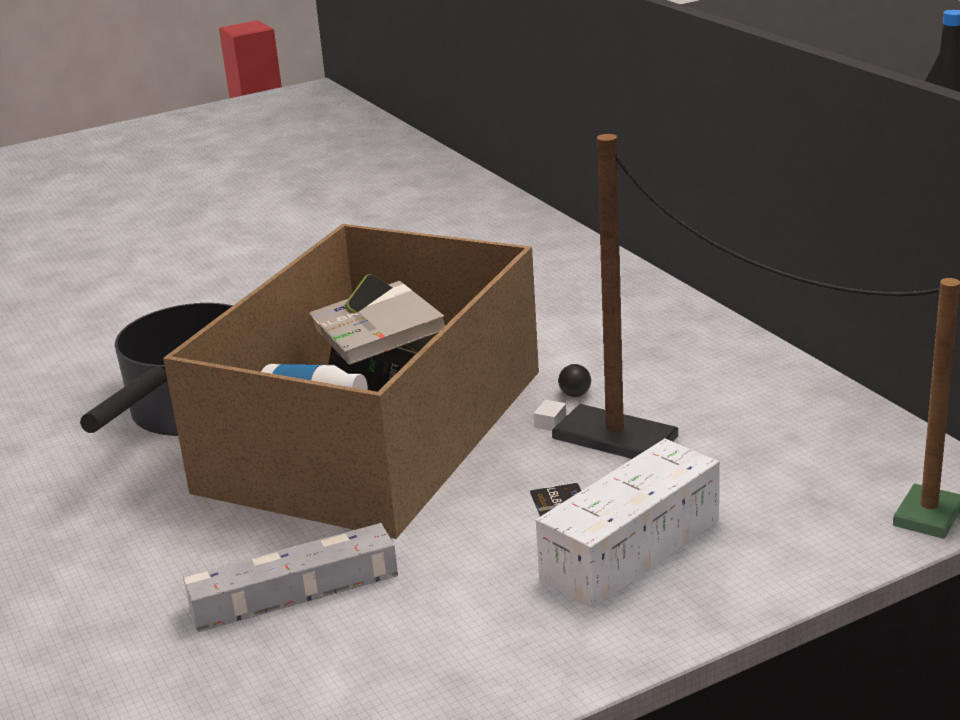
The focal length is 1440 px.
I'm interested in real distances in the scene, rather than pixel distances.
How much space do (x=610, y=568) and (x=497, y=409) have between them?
0.365 meters

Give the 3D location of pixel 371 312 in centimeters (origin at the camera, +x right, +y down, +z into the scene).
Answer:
(-12.5, -5.5, 165.8)

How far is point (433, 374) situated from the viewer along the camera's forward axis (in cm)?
150.9

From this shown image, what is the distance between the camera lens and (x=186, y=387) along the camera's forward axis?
4.972ft

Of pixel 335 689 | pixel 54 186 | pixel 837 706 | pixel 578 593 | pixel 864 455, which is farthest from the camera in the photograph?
pixel 54 186

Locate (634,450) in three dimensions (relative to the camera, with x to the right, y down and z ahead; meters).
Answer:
(0.170, 0.100, 1.582)

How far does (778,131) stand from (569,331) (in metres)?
0.375

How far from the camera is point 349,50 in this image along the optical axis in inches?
111.66

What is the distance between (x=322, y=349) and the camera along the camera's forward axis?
179.7 centimetres

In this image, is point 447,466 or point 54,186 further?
point 54,186

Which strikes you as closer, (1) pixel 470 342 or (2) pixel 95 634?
(2) pixel 95 634

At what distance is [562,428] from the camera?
163.1cm

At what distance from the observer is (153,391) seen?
5.514 ft

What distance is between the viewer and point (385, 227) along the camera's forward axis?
7.344 ft

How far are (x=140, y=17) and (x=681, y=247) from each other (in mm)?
2869

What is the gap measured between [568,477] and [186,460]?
41.7 cm

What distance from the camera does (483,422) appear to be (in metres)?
1.649
